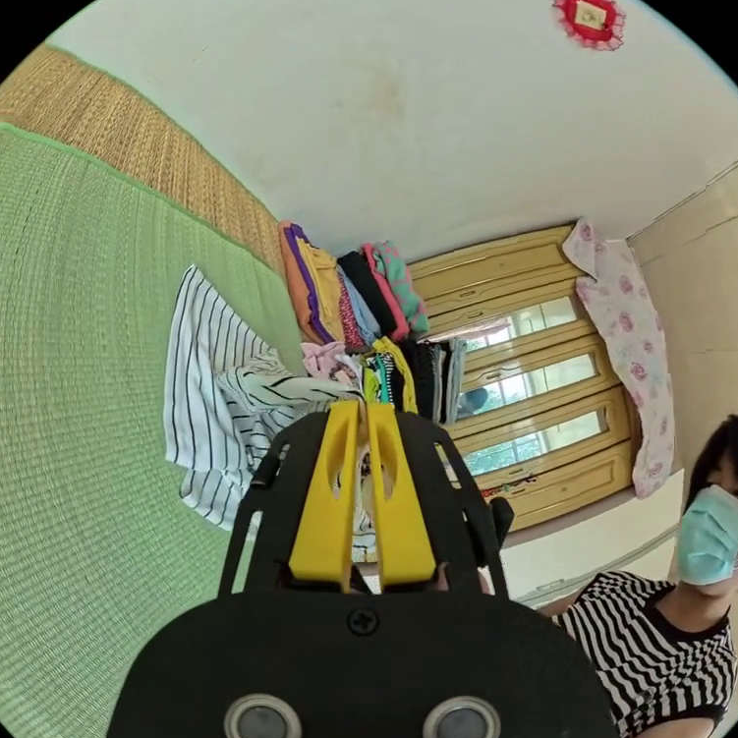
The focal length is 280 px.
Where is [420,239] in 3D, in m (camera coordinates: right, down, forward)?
(0.315, -0.818, 1.647)

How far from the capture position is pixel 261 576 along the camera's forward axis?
0.052 metres

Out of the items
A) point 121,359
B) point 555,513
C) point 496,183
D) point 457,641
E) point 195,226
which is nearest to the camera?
point 457,641

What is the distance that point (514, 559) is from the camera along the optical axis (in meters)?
1.736

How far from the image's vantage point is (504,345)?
1.839 meters

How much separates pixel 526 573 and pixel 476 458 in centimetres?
121.2

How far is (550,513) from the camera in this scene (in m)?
1.730

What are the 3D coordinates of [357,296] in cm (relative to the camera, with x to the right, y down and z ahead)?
(-5.9, -37.4, 141.4)

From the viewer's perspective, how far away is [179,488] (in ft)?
0.992

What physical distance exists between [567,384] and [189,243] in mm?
2286

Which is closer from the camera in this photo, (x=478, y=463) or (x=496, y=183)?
(x=496, y=183)

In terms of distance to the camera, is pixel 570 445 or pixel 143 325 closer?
pixel 143 325

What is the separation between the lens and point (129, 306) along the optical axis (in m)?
0.316

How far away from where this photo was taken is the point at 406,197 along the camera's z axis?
3.944 ft

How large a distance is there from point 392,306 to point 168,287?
111.7cm

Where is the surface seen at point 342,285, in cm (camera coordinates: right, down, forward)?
(-13.3, -42.8, 139.4)

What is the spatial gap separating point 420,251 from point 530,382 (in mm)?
1199

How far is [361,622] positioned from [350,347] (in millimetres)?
1339

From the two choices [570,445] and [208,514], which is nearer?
[208,514]

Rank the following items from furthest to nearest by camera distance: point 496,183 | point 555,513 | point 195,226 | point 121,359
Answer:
point 555,513 → point 496,183 → point 195,226 → point 121,359

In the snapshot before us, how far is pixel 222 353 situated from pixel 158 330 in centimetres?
14.5

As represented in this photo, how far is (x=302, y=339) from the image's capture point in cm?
96.6

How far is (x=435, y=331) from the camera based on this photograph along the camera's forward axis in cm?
187.2
